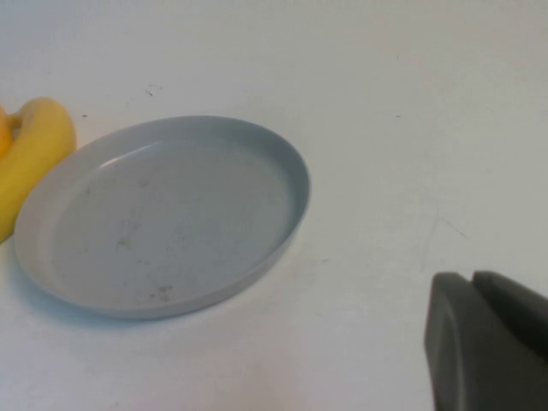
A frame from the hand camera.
Distance of the spot at pixel <157, 283> from the lens?
(a) 29.8 cm
(b) 15.7 cm
=> a
Would you say the grey plate at <163, 214> or the spot at pixel <418, 20> is farther from the camera?
(a) the grey plate at <163, 214>
(b) the spot at pixel <418, 20>
=> b
From this vantage point, how far off is the spot at pixel <441, 180>?
(a) 34.9 cm
(b) 9.2 cm
(c) 17.9 cm
=> a
Who's closer to the camera, the spot at pixel <388, 328> or the spot at pixel <437, 84>?
(a) the spot at pixel <437, 84>
(b) the spot at pixel <388, 328>
=> b
Say whether the spot at pixel <310, 287> is located less than 15 cm from the camera that shot this.
(a) No
(b) Yes
=> a
From this vantage point, how far off is the spot at pixel <288, 291>?
(a) 15.7 cm
(b) 28.8 cm
=> b
